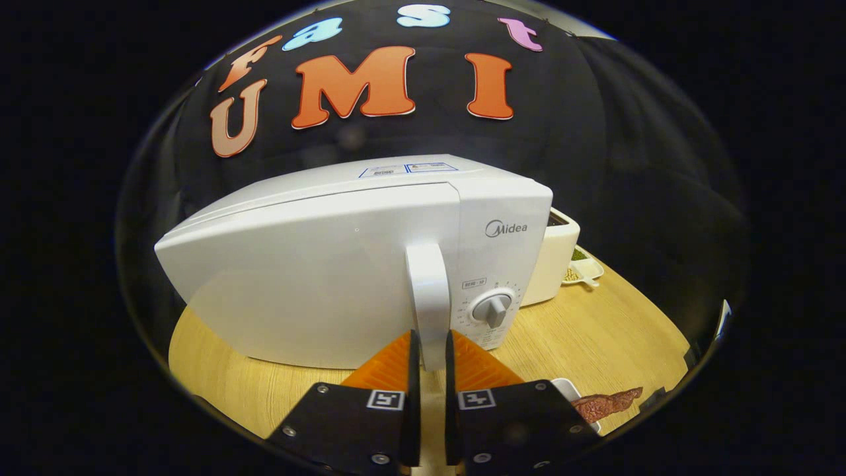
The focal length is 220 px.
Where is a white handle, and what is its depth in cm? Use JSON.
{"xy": [424, 258], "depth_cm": 12.2}
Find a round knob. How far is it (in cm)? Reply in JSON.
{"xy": [489, 313], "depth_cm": 17.2}
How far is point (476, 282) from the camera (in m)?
0.16
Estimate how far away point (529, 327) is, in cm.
29.3
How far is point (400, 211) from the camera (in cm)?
11.6
